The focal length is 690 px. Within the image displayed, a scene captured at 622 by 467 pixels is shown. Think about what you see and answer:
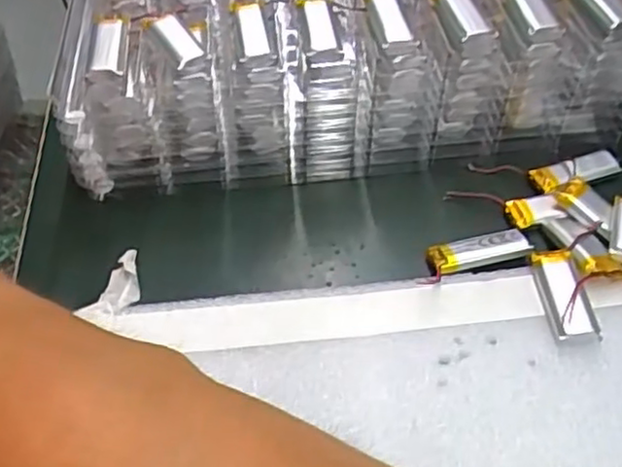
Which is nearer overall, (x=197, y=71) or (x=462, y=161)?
(x=197, y=71)

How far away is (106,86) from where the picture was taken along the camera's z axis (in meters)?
0.287

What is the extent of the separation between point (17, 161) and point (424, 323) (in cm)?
60.0

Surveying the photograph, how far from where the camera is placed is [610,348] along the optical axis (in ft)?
0.831

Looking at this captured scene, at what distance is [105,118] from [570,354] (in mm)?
210

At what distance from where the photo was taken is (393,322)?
0.868 ft

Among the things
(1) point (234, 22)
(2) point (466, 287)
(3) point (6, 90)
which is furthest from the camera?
(3) point (6, 90)

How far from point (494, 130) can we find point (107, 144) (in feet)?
0.577

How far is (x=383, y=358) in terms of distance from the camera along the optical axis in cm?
25.4

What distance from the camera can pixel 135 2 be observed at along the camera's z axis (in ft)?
1.069

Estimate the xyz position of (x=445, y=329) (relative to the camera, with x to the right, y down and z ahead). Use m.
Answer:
(0.051, 0.036, 0.261)

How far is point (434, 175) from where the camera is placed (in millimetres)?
334

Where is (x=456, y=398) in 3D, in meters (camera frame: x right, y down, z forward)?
(0.051, 0.058, 0.243)

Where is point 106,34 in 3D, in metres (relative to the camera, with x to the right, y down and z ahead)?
(-0.085, -0.082, 0.287)

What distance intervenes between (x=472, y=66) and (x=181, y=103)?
0.128 m

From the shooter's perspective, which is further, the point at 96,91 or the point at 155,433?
the point at 96,91

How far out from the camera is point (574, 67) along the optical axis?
302mm

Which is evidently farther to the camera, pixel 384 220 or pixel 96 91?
pixel 384 220

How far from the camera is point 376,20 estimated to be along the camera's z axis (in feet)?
0.980

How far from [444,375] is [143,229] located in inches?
6.35

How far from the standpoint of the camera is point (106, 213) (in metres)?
0.324

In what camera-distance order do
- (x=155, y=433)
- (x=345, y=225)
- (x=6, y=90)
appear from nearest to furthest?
(x=155, y=433), (x=345, y=225), (x=6, y=90)
